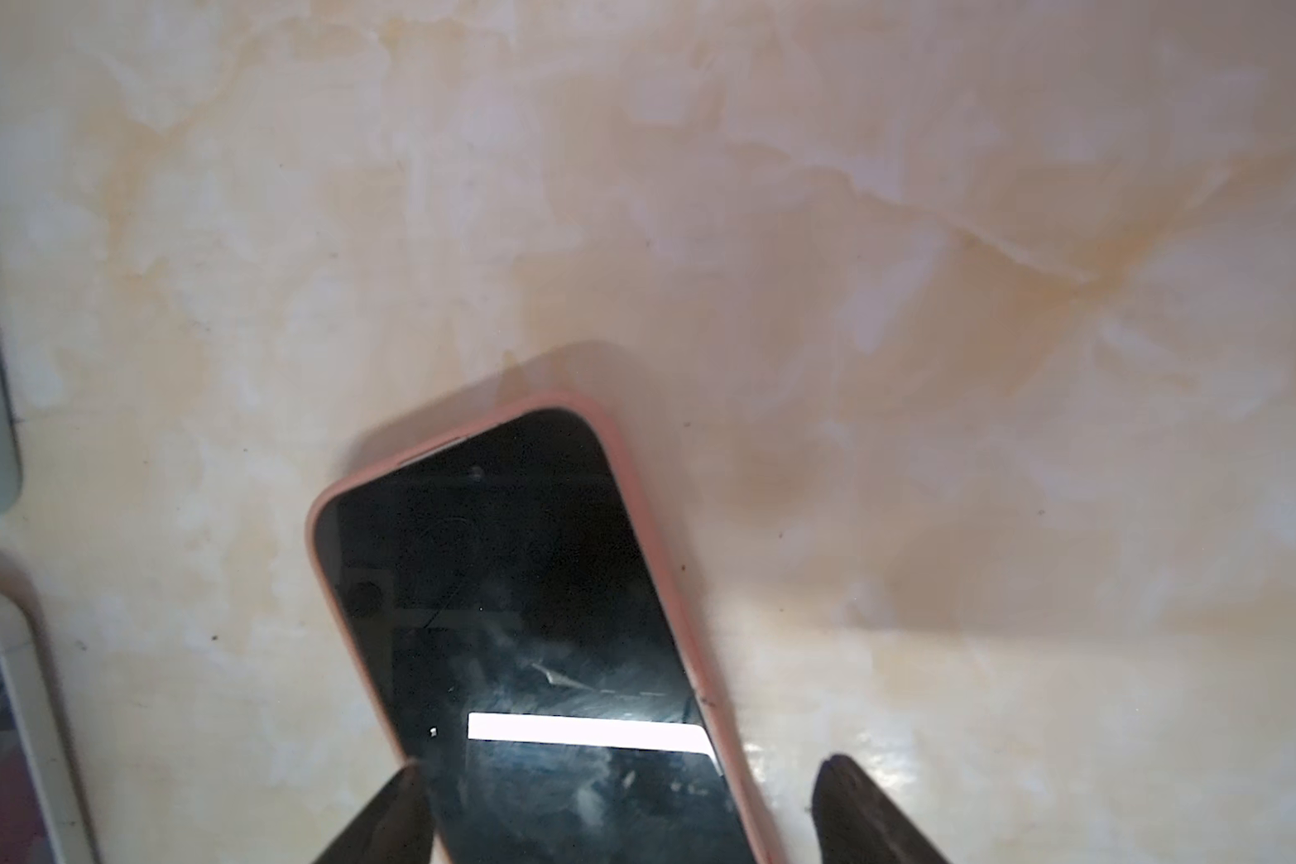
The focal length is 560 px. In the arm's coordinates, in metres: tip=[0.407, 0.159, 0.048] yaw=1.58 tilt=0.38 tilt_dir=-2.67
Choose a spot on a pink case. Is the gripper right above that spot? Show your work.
Pink case: at (708, 691)
Spot straight below the gripper: (638, 704)
Gap right in the image ≈ 0.015 m
Gap up in the image ≈ 0.000 m
Image right, in the arm's axes = (cos(yaw), sin(yaw)) = (cos(1.58), sin(1.58)) = (-0.009, 1.000)
Image up, in the arm's axes = (-sin(yaw), cos(yaw)) = (-1.000, -0.009)
Move = gap right · image right + gap up · image up = 0.015 · (-0.009, 1.000) + 0.000 · (-1.000, -0.009) = (0.000, 0.015) m
Target = tip + move = (0.407, 0.159) + (0.000, 0.015) = (0.407, 0.174) m
Distance to move = √(0.000² + 0.015²) = 0.015 m
Lined up (within 0.02 m)? 0.015 < 0.02, so yes
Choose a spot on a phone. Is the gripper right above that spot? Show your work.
Phone: at (493, 567)
Spot straight below the gripper: (638, 704)
Gap right in the image ≈ -0.032 m
Gap up in the image ≈ 0.027 m
Image right, in the arm's axes = (cos(yaw), sin(yaw)) = (cos(1.58), sin(1.58)) = (-0.009, 1.000)
Image up, in the arm's axes = (-sin(yaw), cos(yaw)) = (-1.000, -0.009)
Move = gap right · image right + gap up · image up = -0.032 · (-0.009, 1.000) + 0.027 · (-1.000, -0.009) = (-0.027, -0.032) m
Target = tip + move = (0.407, 0.159) + (-0.027, -0.032) = (0.380, 0.127) m
Distance to move = √((-0.027)² + (-0.032)²) = 0.042 m
Lined up (within 0.02 m)? 0.042 ≥ 0.02, so no
